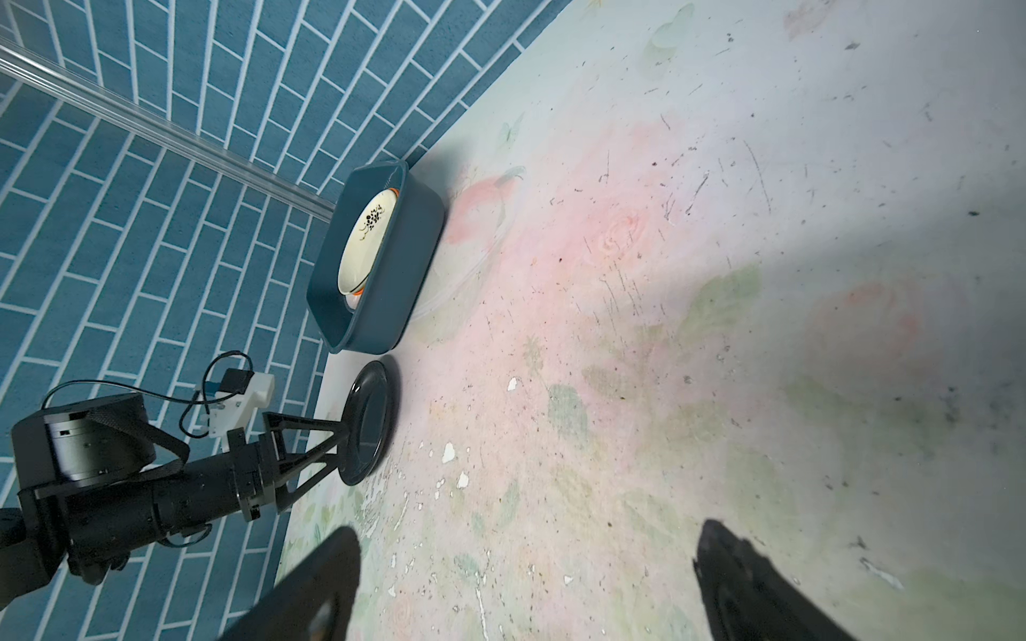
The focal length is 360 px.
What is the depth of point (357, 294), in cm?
49.5
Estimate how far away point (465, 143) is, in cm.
51.0
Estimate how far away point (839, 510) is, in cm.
14.7
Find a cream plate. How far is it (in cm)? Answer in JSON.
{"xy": [372, 223], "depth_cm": 53.7}
